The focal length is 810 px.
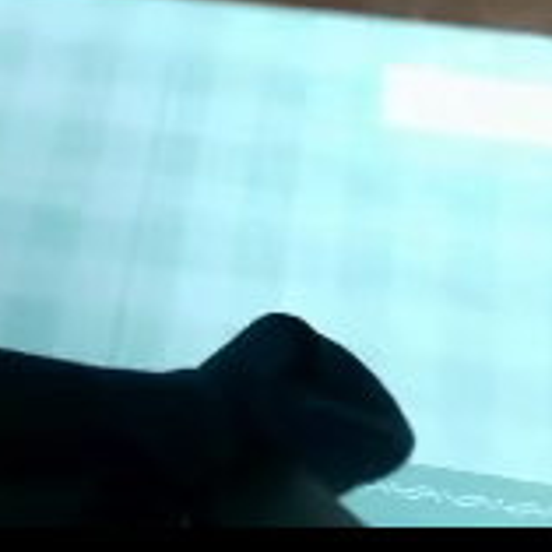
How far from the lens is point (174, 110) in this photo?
2.135 ft

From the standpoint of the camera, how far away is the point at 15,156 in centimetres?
62.6

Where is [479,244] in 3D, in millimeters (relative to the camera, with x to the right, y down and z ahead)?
(153, -24, 627)

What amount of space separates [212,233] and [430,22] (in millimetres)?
266

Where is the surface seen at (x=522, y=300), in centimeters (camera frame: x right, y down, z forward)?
(17.9, 1.8, 61.2)

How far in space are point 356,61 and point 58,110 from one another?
0.25 meters

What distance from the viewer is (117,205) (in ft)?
2.03

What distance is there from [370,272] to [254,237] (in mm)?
91

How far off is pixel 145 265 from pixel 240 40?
0.22m

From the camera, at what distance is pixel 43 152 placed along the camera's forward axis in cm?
62.9

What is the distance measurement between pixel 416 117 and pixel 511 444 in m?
0.26

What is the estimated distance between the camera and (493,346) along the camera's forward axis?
597 mm

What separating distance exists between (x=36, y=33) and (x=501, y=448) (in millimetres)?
489

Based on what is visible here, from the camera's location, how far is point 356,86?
670mm

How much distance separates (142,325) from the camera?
58.1cm

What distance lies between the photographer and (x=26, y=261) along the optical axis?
0.59 metres

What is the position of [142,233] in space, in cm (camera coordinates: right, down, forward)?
(-10.2, -3.2, 61.1)

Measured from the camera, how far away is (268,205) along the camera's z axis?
627 mm
